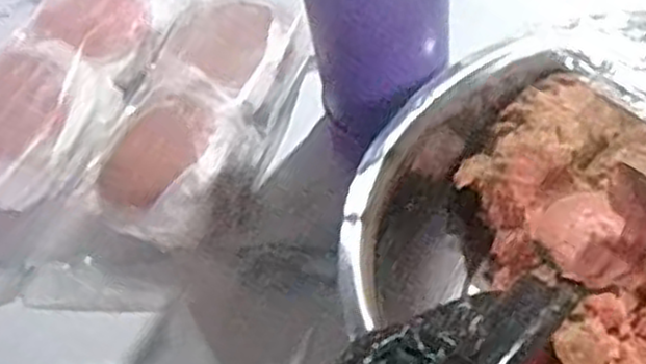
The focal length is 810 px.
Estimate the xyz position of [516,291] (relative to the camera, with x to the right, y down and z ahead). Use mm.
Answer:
(83, 47, 337)

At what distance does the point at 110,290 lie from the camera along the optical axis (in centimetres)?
57.3

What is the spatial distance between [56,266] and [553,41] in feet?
1.21

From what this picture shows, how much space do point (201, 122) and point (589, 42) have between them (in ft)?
0.88

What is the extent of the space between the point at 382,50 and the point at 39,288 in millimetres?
281

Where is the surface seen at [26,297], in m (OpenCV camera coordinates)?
(-0.194, 0.079, 0.585)

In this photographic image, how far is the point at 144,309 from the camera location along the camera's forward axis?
1.858 feet

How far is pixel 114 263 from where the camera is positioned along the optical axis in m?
0.58

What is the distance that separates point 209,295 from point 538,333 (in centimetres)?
29.4

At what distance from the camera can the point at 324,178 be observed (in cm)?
60.4

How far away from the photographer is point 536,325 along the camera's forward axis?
328 mm

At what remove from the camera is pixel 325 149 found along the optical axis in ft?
2.01

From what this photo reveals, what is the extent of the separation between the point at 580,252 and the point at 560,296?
0.02 meters

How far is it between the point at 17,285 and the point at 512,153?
346mm

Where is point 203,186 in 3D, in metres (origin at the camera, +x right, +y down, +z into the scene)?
(-0.077, 0.004, 0.568)

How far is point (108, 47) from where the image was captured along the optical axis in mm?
636

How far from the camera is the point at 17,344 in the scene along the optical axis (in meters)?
0.57

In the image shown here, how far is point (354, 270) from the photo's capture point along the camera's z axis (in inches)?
17.72
